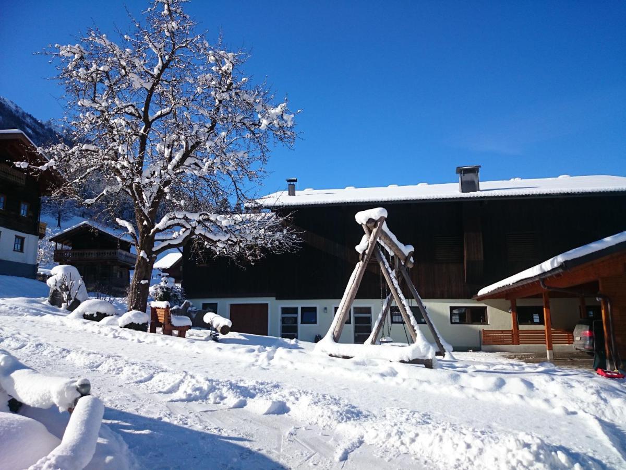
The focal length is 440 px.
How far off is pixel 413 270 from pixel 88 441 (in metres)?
19.1

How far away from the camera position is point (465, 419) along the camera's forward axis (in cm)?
574

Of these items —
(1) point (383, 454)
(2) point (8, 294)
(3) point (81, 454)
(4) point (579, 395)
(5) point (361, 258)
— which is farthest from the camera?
(2) point (8, 294)

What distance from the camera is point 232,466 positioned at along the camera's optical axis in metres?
4.02

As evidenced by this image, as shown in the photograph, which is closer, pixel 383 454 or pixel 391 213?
pixel 383 454

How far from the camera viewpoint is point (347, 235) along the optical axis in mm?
21500

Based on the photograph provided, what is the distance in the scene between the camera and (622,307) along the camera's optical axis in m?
11.8

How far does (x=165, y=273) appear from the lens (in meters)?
32.6

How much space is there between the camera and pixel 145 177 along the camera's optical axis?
44.5ft

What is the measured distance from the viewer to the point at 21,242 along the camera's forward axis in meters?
28.0

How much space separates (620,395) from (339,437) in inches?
214

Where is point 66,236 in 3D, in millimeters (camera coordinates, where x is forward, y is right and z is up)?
(36844, -20417, -108)

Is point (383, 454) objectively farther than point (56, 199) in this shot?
No

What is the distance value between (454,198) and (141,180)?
1347cm

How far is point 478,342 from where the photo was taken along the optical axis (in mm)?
19562

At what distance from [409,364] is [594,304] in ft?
44.7

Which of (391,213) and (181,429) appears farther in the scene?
(391,213)

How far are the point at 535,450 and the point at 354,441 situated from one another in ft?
5.77

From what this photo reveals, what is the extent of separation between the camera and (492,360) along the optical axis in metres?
14.1

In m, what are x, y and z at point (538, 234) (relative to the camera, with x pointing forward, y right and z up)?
(20.34, 10.30, 0.01)

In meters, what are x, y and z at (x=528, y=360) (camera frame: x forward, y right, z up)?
(14.49, 7.01, -4.07)

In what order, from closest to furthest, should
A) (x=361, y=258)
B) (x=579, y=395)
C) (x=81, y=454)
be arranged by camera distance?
1. (x=81, y=454)
2. (x=579, y=395)
3. (x=361, y=258)

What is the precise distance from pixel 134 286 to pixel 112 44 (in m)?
7.60
